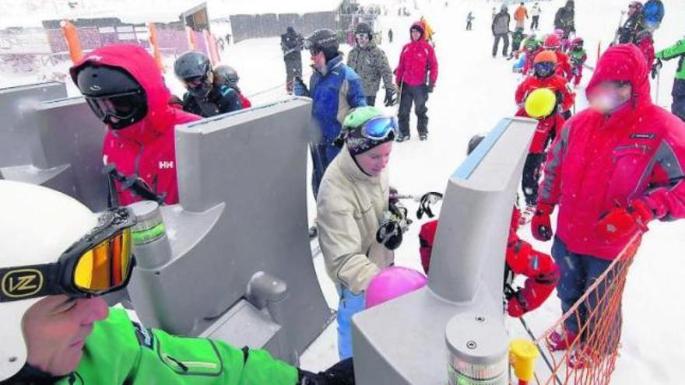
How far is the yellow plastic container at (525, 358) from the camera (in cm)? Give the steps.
Edges: (523, 338), (523, 384)
Actual span ≈ 9.0 cm
Span in the image = 384 - 338 = 46 px
Focal length ≈ 420 px
Depth = focal length × actual span / span in the image = 420 × 9.0 / 46 = 82.2 cm
